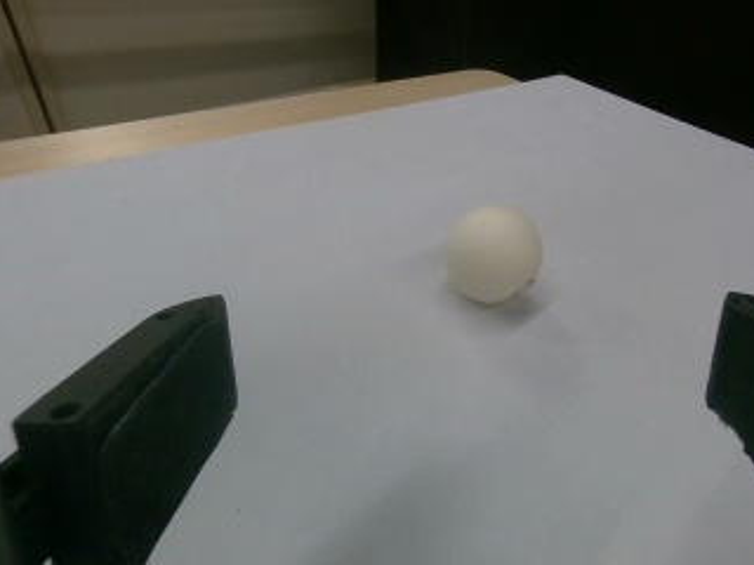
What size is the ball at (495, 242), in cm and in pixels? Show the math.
True size ≈ 3.9 cm
Endpoints: (495, 205), (495, 304)
Size in pixels = 304 - 205 = 99 px
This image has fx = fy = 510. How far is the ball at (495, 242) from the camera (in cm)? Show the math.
Depth = focal length · true size / size in pixels = 510 · 3.9 / 99 = 20.1 cm
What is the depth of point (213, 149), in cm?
29.8
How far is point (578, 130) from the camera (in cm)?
37.6
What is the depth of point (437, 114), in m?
0.375
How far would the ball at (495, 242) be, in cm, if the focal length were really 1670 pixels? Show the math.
Depth = focal length · true size / size in pixels = 1670 · 3.9 / 99 = 65.8 cm
